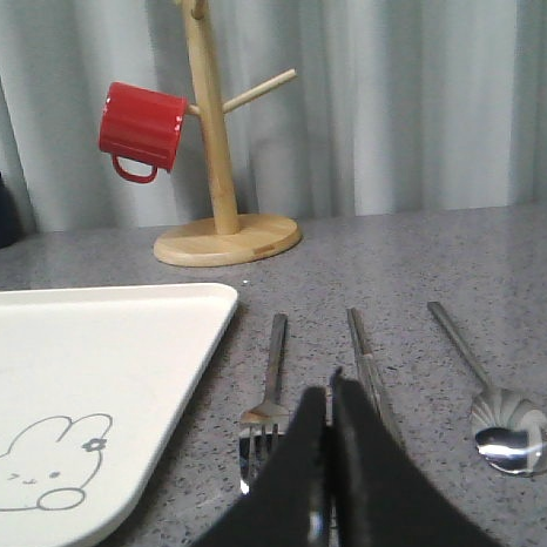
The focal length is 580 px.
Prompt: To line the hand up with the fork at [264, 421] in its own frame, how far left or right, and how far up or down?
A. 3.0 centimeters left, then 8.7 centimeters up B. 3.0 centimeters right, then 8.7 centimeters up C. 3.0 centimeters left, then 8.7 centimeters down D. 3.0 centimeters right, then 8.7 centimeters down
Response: C. 3.0 centimeters left, then 8.7 centimeters down

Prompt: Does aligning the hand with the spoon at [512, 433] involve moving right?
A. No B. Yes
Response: B. Yes

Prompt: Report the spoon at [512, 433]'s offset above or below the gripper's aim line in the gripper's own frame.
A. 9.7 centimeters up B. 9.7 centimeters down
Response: B. 9.7 centimeters down

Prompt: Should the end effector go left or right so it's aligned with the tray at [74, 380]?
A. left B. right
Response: A. left

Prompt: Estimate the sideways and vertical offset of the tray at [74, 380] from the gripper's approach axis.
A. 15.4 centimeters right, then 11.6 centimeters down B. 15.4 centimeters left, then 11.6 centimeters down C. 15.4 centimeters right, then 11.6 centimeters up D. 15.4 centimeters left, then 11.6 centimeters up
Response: B. 15.4 centimeters left, then 11.6 centimeters down

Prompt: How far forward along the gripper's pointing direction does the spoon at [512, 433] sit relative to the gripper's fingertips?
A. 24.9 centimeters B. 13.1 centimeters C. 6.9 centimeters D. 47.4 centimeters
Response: B. 13.1 centimeters

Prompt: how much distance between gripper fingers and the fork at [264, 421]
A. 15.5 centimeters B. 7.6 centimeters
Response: A. 15.5 centimeters

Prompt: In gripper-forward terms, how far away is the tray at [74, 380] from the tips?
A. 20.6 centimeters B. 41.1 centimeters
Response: A. 20.6 centimeters

